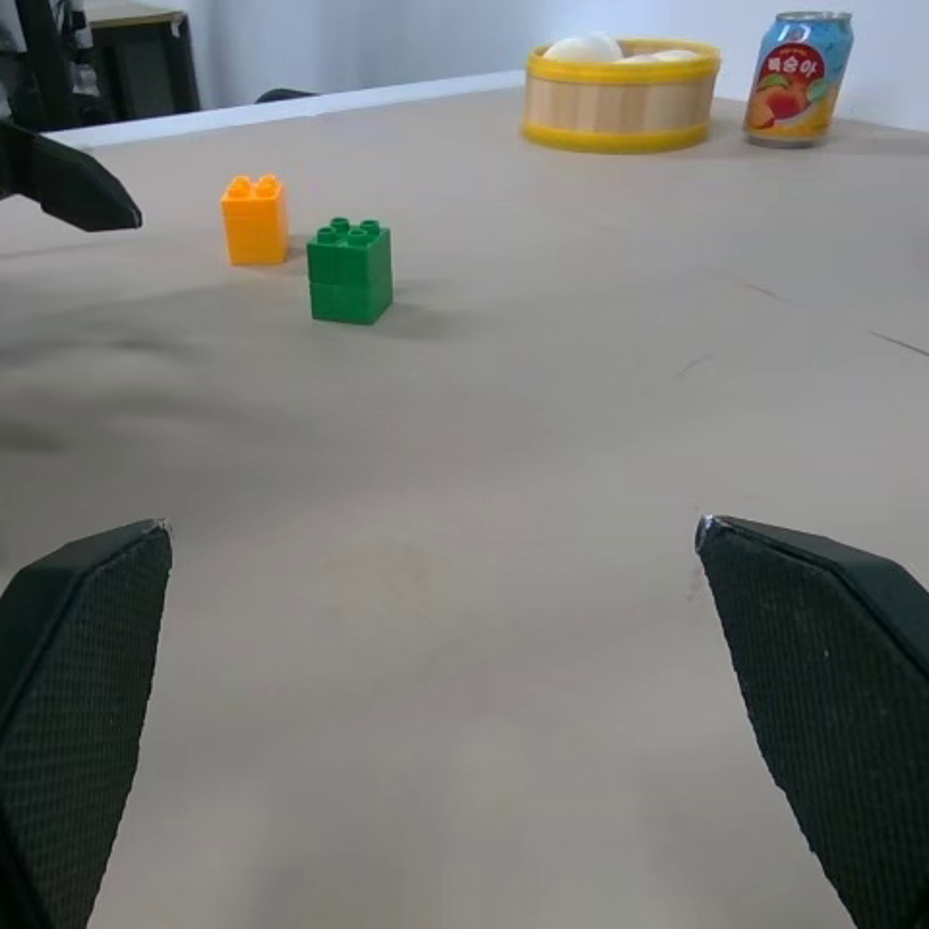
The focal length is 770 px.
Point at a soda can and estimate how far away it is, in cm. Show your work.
Location: (798, 74)
Edge pixels: (755, 68), (838, 86)
Apparent size = √((838 − 755)² + (86 − 68)²) = 85 px
Physical size ≈ 6.2 cm
Distance from the camera = focal length × physical size / apparent size = 770 × 6.2 / 85 = 56.2 cm
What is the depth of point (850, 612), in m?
0.072
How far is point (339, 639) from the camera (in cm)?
19.4
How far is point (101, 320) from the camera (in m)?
0.363
